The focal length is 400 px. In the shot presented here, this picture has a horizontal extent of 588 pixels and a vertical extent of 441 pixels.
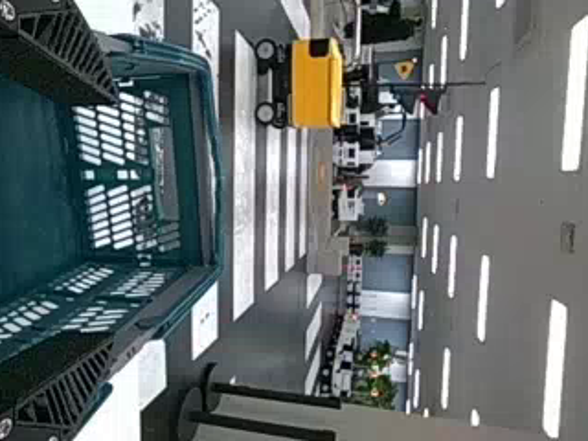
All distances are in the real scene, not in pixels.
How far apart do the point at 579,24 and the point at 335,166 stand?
593.3 centimetres

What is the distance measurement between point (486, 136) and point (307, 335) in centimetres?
430.0

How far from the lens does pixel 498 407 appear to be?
5.12 meters

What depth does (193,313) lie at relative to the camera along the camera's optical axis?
7.953 feet

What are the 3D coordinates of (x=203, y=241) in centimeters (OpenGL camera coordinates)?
(-8.7, -2.0, -37.7)

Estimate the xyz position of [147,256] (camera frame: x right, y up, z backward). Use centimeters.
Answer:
(-14.5, -3.6, -38.6)

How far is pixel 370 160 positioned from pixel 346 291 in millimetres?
5660

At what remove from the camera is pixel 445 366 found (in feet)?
26.47

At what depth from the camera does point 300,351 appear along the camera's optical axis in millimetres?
6352

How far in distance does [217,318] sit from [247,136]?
149.3cm

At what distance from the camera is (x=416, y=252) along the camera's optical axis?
13.88 m

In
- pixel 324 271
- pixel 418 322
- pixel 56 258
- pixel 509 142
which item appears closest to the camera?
pixel 56 258

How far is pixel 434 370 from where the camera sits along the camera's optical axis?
938.8 cm

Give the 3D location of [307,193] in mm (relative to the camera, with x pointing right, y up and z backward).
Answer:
(208, 423, -6368)

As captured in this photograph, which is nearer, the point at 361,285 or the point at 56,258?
the point at 56,258

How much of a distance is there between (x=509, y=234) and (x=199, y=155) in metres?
5.44

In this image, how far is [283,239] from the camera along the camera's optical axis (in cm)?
480.5

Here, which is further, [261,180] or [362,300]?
[362,300]

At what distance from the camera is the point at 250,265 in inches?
138.71

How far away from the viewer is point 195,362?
247.9 centimetres

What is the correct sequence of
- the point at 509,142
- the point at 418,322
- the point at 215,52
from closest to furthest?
the point at 215,52 → the point at 509,142 → the point at 418,322

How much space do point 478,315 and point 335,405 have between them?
438.0 cm
